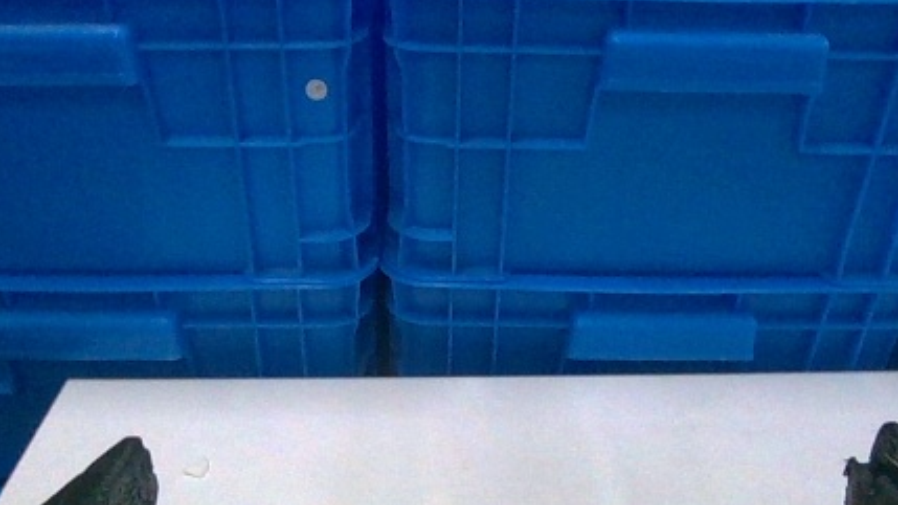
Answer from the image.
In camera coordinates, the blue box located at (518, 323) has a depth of 18.9 inches.
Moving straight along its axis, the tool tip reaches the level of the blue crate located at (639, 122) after 12.8 inches.
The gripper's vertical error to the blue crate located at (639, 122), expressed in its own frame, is 3.0 inches down.
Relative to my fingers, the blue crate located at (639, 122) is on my right.
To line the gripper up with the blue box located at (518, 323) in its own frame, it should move 1.5 inches to the right and 7.7 inches down.
